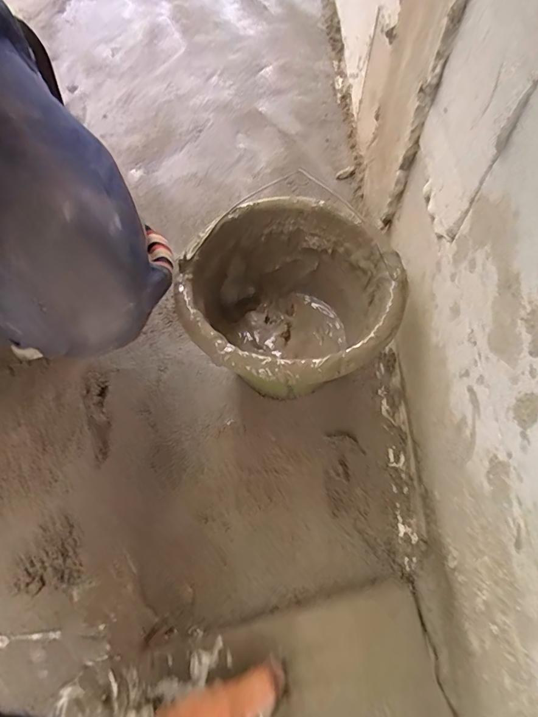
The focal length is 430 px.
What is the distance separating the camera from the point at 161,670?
401mm

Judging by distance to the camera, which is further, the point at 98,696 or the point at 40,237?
the point at 98,696

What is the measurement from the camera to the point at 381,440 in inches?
21.56

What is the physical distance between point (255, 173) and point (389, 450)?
1.894ft

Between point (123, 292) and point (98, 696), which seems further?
point (98, 696)

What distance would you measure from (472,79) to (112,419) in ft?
1.76

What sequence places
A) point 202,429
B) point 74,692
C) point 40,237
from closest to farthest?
point 40,237 < point 74,692 < point 202,429

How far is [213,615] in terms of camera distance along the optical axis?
456 mm

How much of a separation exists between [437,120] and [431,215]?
9.7cm

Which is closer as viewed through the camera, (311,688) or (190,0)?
(311,688)

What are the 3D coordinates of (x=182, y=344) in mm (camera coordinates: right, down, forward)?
(-125, -20, 625)

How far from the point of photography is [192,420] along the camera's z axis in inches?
22.28

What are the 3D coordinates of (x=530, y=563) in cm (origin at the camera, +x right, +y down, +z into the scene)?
(18.3, 14.4, 30.2)

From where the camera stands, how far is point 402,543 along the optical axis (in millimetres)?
492

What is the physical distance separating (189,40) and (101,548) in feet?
3.62

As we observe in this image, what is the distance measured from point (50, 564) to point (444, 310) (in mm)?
511

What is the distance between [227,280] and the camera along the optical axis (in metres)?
0.56

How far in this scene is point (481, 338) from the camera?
0.37m

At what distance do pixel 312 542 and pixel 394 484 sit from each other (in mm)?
122

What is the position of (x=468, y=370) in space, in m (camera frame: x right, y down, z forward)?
(0.183, 0.011, 0.395)

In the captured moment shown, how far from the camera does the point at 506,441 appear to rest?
0.33 meters

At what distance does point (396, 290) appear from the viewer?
0.47m

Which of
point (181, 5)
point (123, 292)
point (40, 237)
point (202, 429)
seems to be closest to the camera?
point (40, 237)
